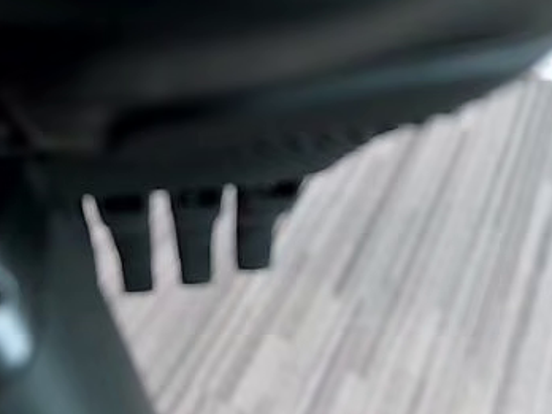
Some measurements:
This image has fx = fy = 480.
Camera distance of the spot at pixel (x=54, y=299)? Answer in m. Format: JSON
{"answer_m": 0.058}
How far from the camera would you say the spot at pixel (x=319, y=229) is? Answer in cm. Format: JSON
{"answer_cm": 73.2}
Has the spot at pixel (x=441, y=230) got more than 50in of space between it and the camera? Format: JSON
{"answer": false}
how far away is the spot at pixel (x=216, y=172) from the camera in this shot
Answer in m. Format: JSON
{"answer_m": 0.067}
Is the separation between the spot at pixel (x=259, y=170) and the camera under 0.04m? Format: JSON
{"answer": false}
